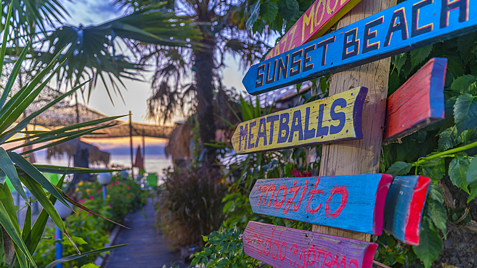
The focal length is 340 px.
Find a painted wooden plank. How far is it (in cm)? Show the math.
Pixel: (325, 200)
Endpoints: (249, 196), (383, 203)
Size in pixels = √((383 − 249)² + (203 − 196)²) = 134 px
True size ≈ 43.6 cm
Distance = focal length × true size ÷ size in pixels = 340 × 43.6 ÷ 134 = 110.6 cm
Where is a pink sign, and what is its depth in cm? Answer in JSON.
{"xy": [315, 258], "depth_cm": 112.1}
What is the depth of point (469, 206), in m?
1.374
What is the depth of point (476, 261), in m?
1.406
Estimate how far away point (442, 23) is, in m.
1.012
